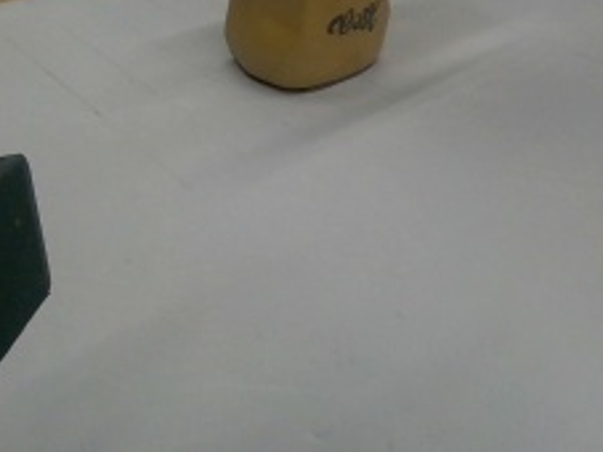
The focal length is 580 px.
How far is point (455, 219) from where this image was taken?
217 millimetres

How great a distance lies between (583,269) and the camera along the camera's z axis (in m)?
0.200

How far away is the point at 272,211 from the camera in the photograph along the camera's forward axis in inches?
8.48

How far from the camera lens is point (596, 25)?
1.193ft

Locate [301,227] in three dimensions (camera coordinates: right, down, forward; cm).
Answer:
(0.0, 0.0, 21.0)

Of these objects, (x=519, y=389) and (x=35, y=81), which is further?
(x=35, y=81)

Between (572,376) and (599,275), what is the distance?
47 millimetres

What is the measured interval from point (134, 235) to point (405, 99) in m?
0.150

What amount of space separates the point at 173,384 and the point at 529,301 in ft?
0.376

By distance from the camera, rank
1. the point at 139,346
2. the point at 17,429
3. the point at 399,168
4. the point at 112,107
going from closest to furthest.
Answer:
the point at 17,429
the point at 139,346
the point at 399,168
the point at 112,107

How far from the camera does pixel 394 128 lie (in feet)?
0.856

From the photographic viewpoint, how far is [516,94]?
292 millimetres

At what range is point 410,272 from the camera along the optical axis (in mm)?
196

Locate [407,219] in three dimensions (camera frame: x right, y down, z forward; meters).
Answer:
(0.040, -0.003, 0.216)

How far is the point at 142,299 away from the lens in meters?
0.181

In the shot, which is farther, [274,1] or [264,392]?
[274,1]

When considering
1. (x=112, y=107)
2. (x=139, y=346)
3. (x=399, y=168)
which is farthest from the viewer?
(x=112, y=107)

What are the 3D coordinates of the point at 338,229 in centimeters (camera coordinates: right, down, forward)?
(1.3, 0.1, 21.0)

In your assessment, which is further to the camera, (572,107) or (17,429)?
(572,107)

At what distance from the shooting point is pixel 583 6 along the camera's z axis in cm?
38.9

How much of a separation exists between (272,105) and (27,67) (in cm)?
12.8

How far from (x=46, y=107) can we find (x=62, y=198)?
6.9 centimetres

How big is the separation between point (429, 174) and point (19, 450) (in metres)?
0.172
